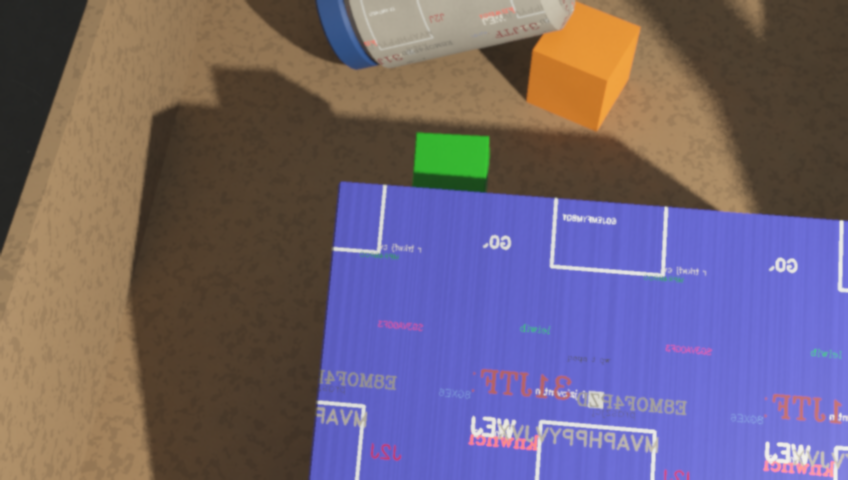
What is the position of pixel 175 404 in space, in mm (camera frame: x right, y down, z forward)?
(-109, 72, 499)

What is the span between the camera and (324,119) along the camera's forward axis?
584 millimetres

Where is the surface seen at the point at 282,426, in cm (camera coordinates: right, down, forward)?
(-6.1, 8.1, 49.3)

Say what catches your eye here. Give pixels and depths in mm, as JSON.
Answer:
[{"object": "block", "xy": [451, 162], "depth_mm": 446}]

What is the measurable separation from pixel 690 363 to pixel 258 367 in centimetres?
20.0

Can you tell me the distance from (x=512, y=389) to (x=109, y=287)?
19.9cm

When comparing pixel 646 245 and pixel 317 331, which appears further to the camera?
pixel 317 331

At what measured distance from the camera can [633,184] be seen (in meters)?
0.56

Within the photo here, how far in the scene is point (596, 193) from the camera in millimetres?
559

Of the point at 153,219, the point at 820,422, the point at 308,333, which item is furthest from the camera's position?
the point at 153,219

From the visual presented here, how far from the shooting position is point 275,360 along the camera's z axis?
0.51 m

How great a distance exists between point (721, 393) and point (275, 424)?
0.641 feet

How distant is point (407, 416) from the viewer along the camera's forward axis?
40.1 cm

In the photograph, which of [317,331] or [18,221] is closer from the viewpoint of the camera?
[18,221]

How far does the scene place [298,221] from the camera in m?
0.55

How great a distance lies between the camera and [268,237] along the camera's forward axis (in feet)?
1.79

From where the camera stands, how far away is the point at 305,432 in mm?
492

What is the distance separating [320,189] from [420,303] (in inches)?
6.57
